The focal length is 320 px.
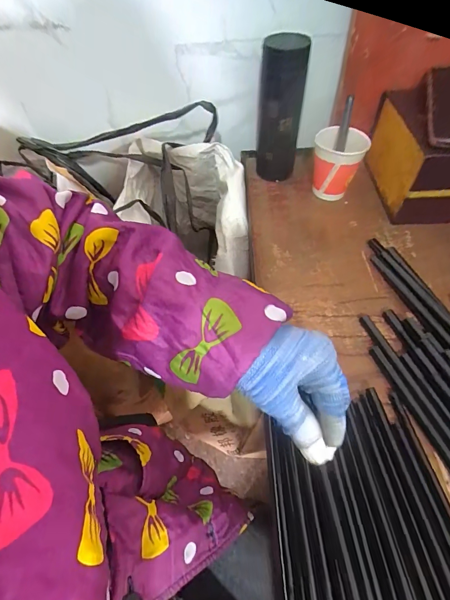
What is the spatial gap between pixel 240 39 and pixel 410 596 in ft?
2.236

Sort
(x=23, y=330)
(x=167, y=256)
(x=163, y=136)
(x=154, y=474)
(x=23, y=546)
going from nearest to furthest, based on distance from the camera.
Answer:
(x=23, y=546)
(x=23, y=330)
(x=167, y=256)
(x=154, y=474)
(x=163, y=136)

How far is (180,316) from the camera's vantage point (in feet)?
0.751

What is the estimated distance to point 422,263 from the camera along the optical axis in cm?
43.0

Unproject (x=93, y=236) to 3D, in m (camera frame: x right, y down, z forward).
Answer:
(-0.102, -0.049, 0.246)

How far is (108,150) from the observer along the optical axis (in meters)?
0.539

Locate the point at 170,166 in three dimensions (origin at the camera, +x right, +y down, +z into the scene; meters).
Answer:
(-0.090, -0.221, 0.524)

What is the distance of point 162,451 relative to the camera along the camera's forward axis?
1.273ft

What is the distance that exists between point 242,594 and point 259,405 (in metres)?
0.285

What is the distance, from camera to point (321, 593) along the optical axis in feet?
0.917

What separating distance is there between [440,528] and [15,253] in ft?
1.304

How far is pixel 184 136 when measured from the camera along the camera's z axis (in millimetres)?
565

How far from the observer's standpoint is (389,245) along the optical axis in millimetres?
441

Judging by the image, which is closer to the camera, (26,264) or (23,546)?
(23,546)

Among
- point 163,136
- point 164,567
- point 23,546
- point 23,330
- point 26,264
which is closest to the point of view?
point 23,546

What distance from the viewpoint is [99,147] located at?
533 mm

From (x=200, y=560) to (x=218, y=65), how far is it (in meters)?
0.668

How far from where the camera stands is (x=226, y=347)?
0.216 metres

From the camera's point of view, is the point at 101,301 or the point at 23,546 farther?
the point at 101,301

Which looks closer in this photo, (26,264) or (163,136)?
(26,264)

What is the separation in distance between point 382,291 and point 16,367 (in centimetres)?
38.9

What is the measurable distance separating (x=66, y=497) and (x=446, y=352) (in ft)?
1.165

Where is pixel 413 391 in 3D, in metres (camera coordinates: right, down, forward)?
(0.198, 0.096, 0.333)
